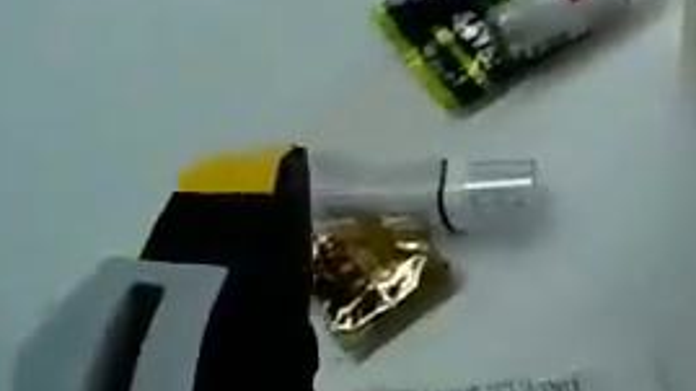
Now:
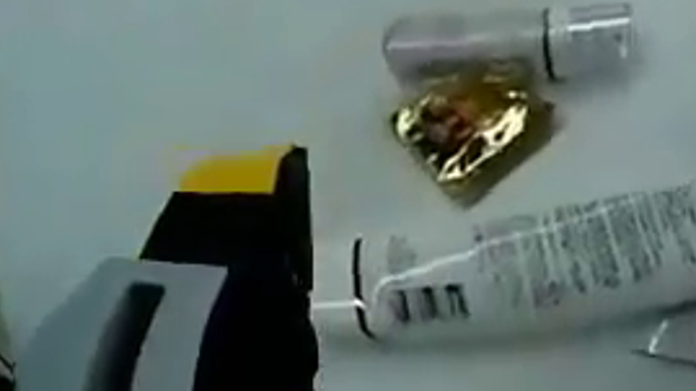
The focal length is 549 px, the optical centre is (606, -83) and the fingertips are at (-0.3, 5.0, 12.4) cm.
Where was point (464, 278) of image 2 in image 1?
out of view
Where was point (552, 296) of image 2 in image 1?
out of view
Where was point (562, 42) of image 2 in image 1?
[458, 201]
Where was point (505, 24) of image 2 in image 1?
[400, 176]
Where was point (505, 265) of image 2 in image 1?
out of view
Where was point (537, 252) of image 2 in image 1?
out of view
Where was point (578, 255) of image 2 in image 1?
out of view
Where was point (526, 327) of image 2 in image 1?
out of view
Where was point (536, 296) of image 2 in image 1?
out of view
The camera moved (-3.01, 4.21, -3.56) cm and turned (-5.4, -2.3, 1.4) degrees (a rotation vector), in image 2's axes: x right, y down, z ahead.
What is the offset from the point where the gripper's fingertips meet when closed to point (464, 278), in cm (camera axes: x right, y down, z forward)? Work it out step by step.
In image 1: out of view, so can't triangulate
Depth by eye ≈ 15.3 cm
Right of the camera ≈ -4.9 cm
Down from the camera ≈ 12.3 cm
Offset = (right, down, depth) - fingertips = (-4.9, 12.3, 15.3) - (-0.3, 5.0, 12.4) = (-4.6, 7.3, 2.9) cm
Is that point where the fingertips would close? no
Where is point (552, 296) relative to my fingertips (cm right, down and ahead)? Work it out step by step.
In image 1: out of view, so can't triangulate
Depth by eye ≈ 15.2 cm
Right of the camera ≈ -1.8 cm
Down from the camera ≈ 12.8 cm
Offset = (right, down, depth) - fingertips = (-1.8, 12.8, 15.2) - (-0.3, 5.0, 12.4) = (-1.5, 7.8, 2.8) cm
Is that point where the fingertips would close? no
